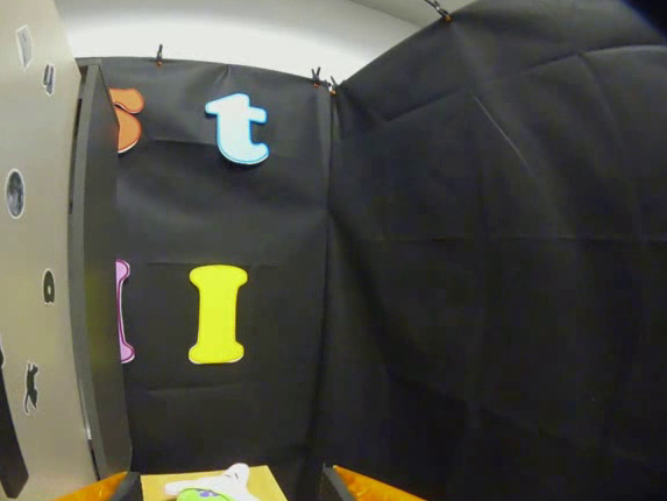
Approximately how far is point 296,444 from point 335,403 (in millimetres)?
230

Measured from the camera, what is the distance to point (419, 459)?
2.299 feet

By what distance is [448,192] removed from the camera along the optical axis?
28.51 inches

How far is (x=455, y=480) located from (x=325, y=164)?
3.243ft

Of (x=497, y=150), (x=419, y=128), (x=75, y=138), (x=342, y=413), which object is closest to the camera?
(x=75, y=138)

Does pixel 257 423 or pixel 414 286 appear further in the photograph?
pixel 257 423

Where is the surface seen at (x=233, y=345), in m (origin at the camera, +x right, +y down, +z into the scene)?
(-0.264, 0.289, 0.944)

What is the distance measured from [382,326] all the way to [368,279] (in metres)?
0.14

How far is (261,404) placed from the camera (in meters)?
0.98

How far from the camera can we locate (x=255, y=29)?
3.502 ft

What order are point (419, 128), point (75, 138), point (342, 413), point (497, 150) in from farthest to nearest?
point (342, 413), point (419, 128), point (497, 150), point (75, 138)

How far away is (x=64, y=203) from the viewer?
0.34 meters

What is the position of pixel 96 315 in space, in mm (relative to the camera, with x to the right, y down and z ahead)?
(-308, 91, 410)

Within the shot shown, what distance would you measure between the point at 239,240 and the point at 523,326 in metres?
0.72

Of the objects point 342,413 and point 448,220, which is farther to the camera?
point 342,413

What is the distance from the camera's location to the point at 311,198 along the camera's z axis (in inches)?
42.55

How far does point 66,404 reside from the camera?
0.29 meters

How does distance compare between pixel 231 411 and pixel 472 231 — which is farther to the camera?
pixel 231 411

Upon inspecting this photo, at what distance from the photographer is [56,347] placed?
284 mm

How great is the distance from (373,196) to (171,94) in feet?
2.04

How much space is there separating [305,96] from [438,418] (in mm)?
1066

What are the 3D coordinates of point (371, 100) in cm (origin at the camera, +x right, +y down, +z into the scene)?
(12.9, -45.5, 93.9)

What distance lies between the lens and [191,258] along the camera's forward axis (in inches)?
35.36
